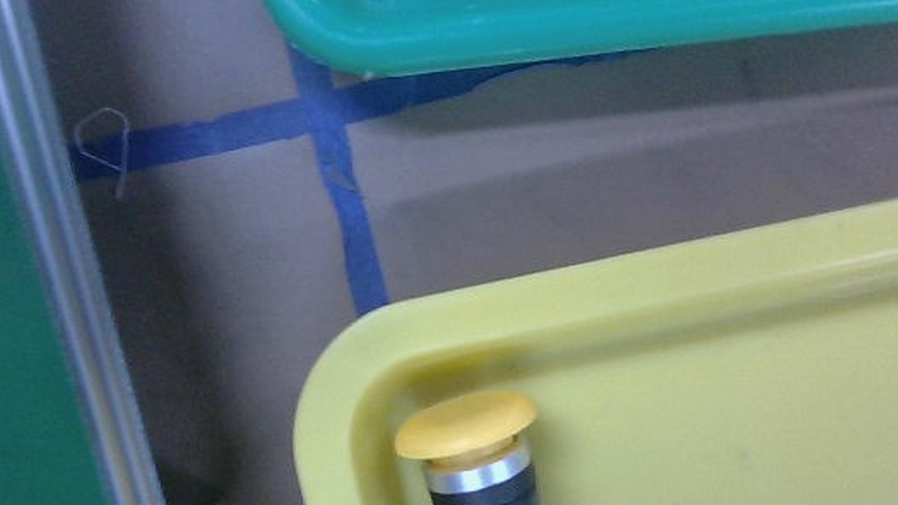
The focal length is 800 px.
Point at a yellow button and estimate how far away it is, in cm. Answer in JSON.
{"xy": [467, 423], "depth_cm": 20.9}
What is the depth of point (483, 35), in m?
0.197
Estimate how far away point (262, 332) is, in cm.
22.6
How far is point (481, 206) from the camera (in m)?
0.225
